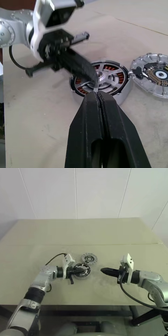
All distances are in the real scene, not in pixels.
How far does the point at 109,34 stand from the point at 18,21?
225mm

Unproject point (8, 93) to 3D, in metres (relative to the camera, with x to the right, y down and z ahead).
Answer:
(-0.144, 0.019, 0.264)

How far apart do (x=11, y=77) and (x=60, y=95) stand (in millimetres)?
139

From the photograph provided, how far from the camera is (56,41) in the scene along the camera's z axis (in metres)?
0.20

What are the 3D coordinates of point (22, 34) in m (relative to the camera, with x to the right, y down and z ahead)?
(-0.101, -0.083, 0.228)

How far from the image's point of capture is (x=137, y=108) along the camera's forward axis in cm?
19.9

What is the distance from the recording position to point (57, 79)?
0.25 meters

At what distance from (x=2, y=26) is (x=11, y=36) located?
1.9 centimetres

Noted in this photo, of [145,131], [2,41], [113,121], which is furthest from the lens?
[2,41]

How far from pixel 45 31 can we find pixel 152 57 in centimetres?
18.5

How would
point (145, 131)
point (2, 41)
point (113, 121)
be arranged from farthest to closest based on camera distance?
point (2, 41) → point (145, 131) → point (113, 121)

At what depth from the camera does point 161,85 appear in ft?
0.67

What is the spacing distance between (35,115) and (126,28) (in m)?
0.31

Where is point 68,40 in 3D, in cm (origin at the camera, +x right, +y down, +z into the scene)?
(-2.3, -6.5, 20.9)

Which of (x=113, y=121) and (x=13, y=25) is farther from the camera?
(x=13, y=25)

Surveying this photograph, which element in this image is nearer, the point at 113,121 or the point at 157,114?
the point at 113,121

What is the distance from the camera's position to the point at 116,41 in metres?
0.33

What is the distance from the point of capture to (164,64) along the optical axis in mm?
230

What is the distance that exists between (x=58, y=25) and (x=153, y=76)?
6.46 inches

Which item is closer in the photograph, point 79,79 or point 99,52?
point 79,79

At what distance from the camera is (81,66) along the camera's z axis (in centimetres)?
19.4

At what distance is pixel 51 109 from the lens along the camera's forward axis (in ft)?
0.69

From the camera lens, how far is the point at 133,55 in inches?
10.95
